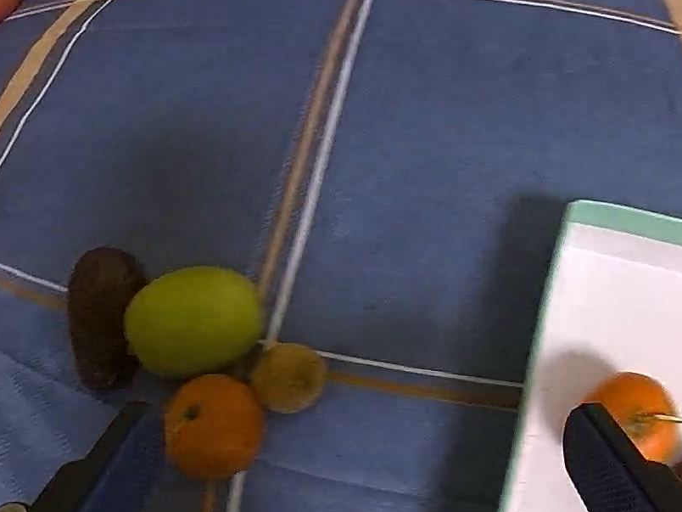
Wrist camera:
From the camera's view, does the dark brown fruit at (101, 317) sit to the right or to the left of the small yellow-brown fruit at (289, 377)? Answer: Left.
I'm curious, is the small yellow-brown fruit at (289, 377) narrower than 1cm? True or false? Answer: False.
